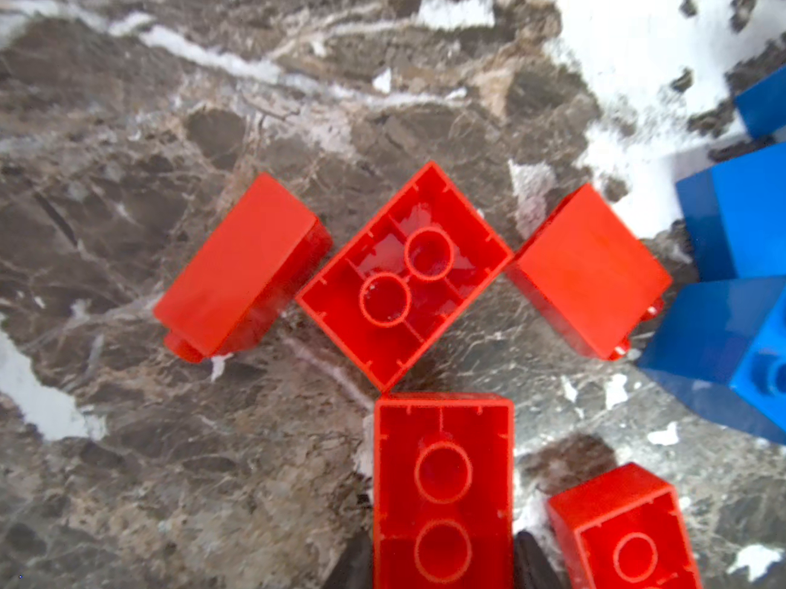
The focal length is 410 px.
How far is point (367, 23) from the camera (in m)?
0.124
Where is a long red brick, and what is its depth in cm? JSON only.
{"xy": [443, 462], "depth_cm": 9.1}
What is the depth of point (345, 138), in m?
0.124
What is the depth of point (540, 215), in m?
0.132
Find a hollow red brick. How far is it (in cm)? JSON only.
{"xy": [405, 275], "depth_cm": 10.8}
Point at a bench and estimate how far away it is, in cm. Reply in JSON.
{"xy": [62, 243], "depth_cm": 11.4}
